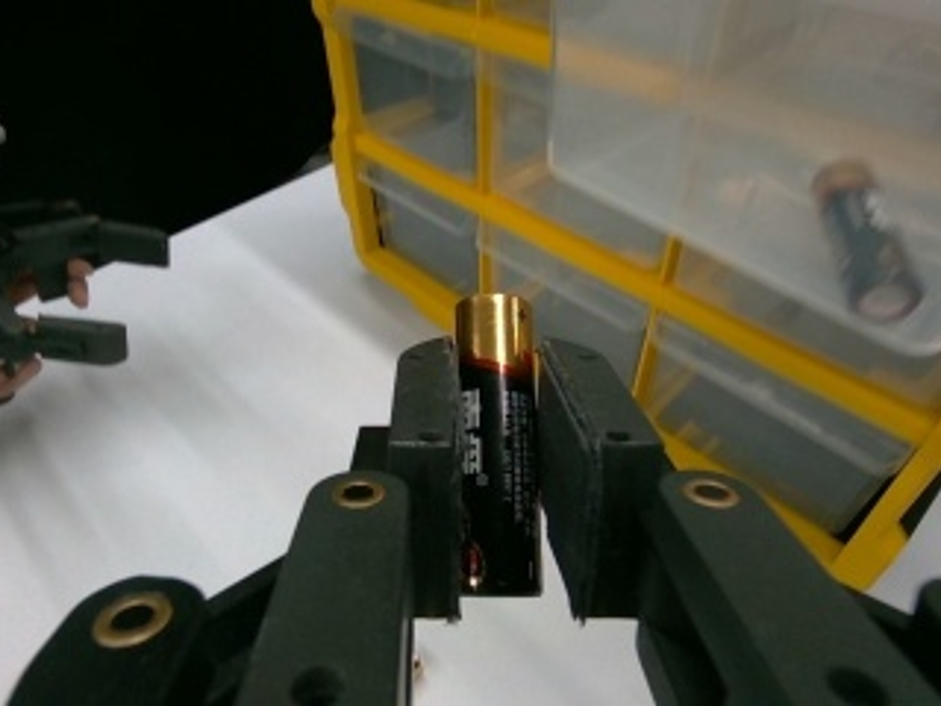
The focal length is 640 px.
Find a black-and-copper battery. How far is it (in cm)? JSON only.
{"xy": [874, 266], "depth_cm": 13.4}
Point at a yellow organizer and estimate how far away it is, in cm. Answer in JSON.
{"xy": [754, 378], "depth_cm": 27.9}
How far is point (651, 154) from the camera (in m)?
0.161
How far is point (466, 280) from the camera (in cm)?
43.9
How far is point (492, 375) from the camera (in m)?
0.094
